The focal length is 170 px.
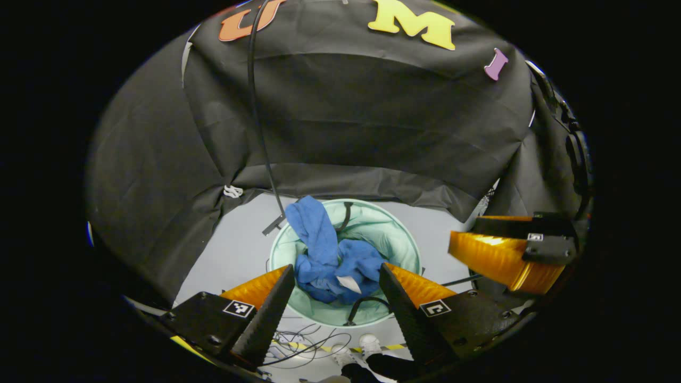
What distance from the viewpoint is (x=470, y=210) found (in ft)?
3.027

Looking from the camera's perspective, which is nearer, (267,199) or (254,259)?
(254,259)

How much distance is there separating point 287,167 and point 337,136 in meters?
0.314

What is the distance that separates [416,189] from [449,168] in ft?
0.773

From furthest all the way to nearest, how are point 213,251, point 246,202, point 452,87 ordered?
1. point 246,202
2. point 213,251
3. point 452,87

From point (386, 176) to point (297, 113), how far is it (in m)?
0.539

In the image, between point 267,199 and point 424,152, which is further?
point 267,199

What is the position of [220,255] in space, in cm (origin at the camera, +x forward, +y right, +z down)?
(64.5, -60.0, 34.2)

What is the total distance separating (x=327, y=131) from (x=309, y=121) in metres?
0.090

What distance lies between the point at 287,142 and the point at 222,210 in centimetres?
58.3

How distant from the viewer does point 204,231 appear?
0.692 meters

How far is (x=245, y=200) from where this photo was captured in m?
0.874

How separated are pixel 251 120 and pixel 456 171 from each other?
1076 mm

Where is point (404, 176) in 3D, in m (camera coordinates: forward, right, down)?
(0.841, 0.335, -0.110)

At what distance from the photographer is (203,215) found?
72.2 centimetres

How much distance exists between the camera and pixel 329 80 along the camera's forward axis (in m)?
0.472

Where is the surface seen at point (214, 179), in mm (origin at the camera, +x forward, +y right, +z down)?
(739, -684, -95)

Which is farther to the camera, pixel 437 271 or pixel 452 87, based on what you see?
pixel 437 271

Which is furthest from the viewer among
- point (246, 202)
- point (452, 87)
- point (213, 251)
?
point (246, 202)

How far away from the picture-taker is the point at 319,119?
0.611 metres

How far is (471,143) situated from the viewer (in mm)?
619

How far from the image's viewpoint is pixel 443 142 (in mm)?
658

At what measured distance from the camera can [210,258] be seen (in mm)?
620
